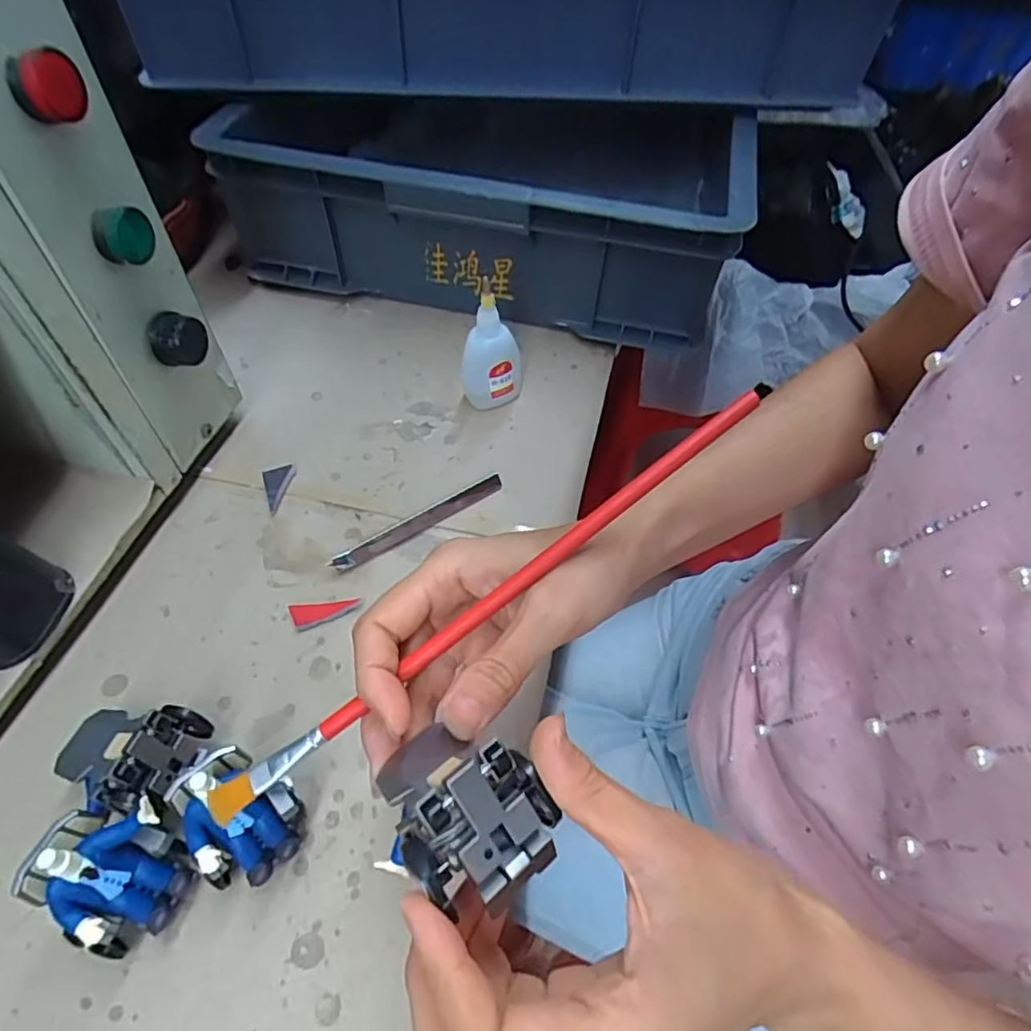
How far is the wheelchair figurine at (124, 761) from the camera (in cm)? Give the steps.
Opposite edges: (187, 708), (89, 812)
True span parallel to the image plane ≈ 6.9 cm
Span in the image = sqrt((187 - 89)^2 + (812 - 708)^2) = 143 px
Focal length ≈ 630 px
Depth = focal length * true span / span in the image = 630 * 6.9 / 143 = 30.4 cm
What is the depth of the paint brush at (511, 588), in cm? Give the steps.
Opposite edges: (212, 814), (765, 384)
True span parallel to the image plane ≈ 26.9 cm
Span in the image = sqrt((765 - 212)^2 + (814 - 384)^2) = 701 px
Depth = focal length * true span / span in the image = 630 * 26.9 / 701 = 24.2 cm
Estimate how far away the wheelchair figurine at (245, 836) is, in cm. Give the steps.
Opposite edges: (195, 758), (292, 857)
True span parallel to the image plane ≈ 6.3 cm
Span in the image = sqrt((292 - 195)^2 + (857 - 758)^2) = 139 px
Depth = focal length * true span / span in the image = 630 * 6.3 / 139 = 28.6 cm
